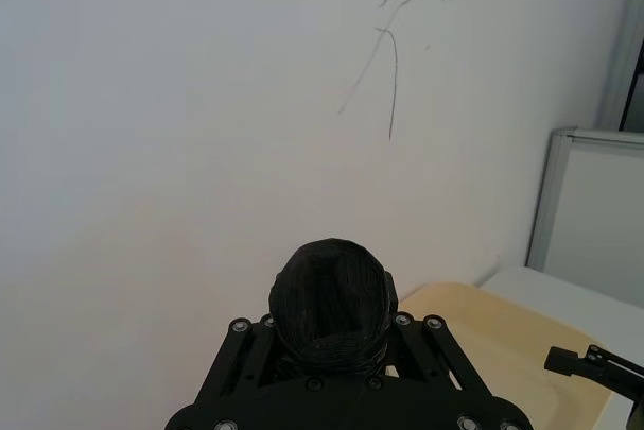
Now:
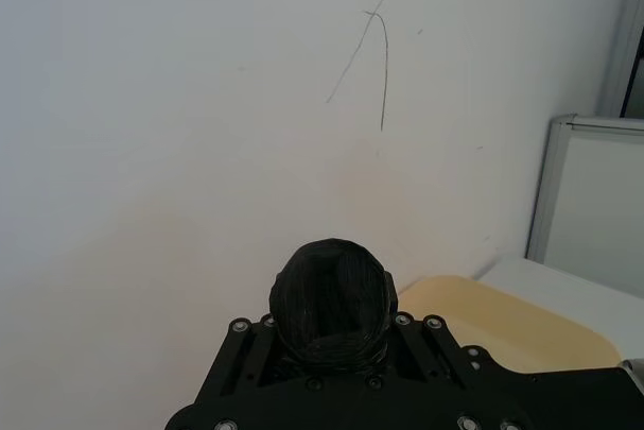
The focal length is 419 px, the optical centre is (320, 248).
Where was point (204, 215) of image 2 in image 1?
[221, 220]
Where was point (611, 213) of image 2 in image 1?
[610, 225]
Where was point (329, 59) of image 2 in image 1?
[342, 73]
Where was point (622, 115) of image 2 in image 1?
[621, 128]
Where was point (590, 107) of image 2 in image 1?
[590, 120]
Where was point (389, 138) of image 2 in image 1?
[397, 149]
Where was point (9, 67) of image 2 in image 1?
[51, 80]
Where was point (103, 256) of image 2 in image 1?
[127, 257]
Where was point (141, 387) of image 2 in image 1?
[157, 384]
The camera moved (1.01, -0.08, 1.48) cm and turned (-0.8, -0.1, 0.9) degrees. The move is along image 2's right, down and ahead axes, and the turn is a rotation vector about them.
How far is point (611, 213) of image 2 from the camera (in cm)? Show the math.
In image 1: (610, 225)
Lens distortion: small
Without the rotation = (610, 225) rotated by (0.8, 0.1, -0.9) degrees = (611, 215)
Shift in y = 215 - 213 = 2 px, too small to triangulate
Depth by eye ≈ 80.4 cm
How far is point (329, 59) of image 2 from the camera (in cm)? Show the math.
In image 1: (342, 73)
Lens distortion: small
Without the rotation = (342, 73) rotated by (0.8, 0.1, -0.9) degrees = (340, 66)
Shift in x = 340 - 329 = 11 px
Pixels from centre = 340 - 320 = 20 px
Depth = (focal length * move right - pixels from centre * move ahead) / shift = (419 * 1.01 - 20 * 1.48) / 11 = (423.19 - 29.6) / 11 = 393.59 / 11 = 35.8 cm
